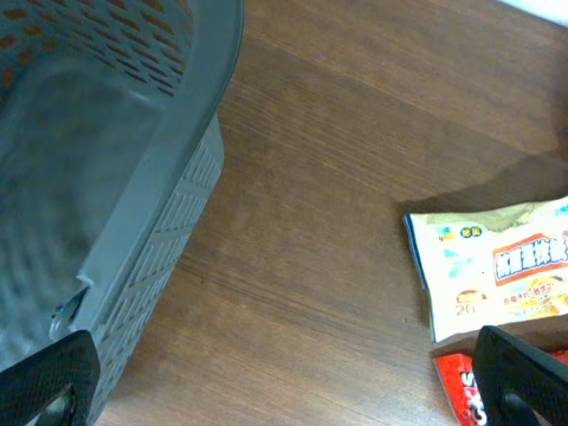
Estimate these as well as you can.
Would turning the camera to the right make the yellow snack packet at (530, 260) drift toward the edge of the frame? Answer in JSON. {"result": "no"}
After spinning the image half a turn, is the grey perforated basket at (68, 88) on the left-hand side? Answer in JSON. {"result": "no"}
